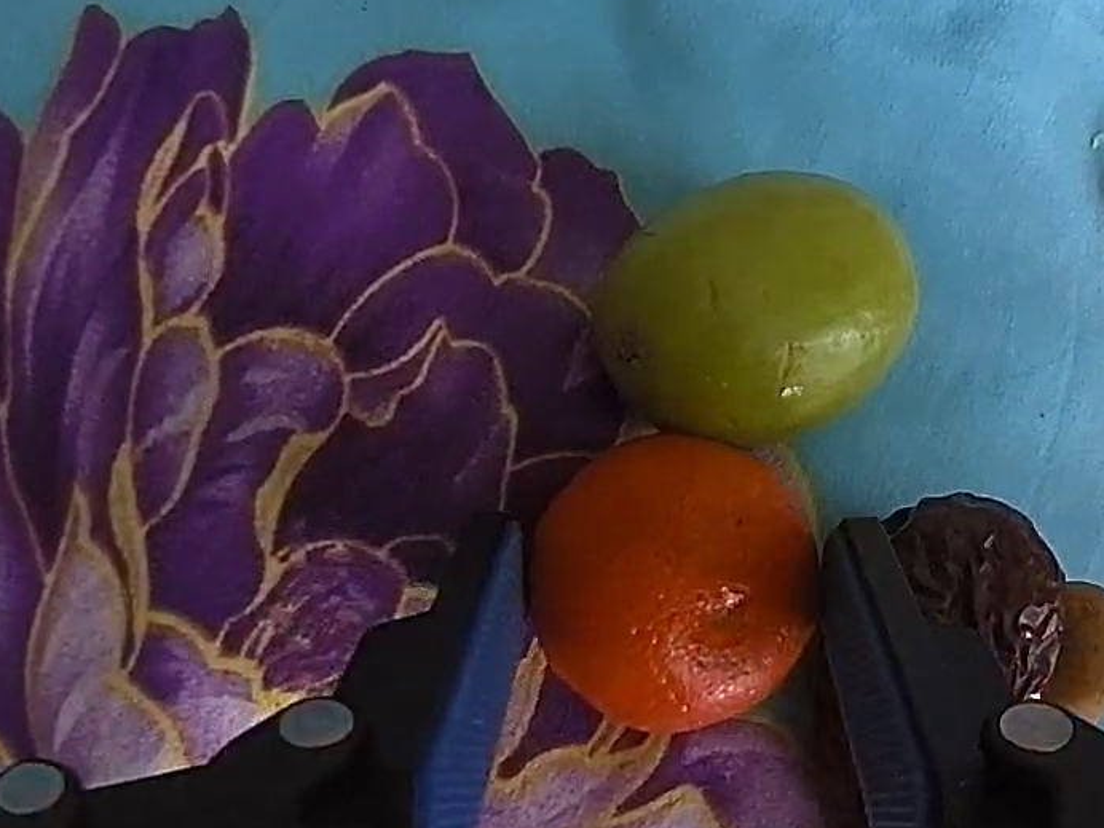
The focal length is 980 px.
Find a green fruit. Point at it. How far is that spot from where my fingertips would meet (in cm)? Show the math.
Where the fingertips would meet: pixel (663, 537), depth ≈ 13.1 cm
Green fruit: pixel (768, 299), depth ≈ 12.4 cm
Ahead = object depth - fingertip depth = 12.4 - 13.1 = -0.7 cm
Right of the fingertips ≈ 1.3 cm
Down from the fingertips ≈ -3.3 cm
Straight-line distance = √(ahead² + right² + down²) = √((-0.7)² + 1.3² + (-3.3)²) = 3.6 cm
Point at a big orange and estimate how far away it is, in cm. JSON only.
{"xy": [669, 587], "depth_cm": 10.7}
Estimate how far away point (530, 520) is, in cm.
13.0
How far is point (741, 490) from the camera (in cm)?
11.4
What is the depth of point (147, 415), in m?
0.11
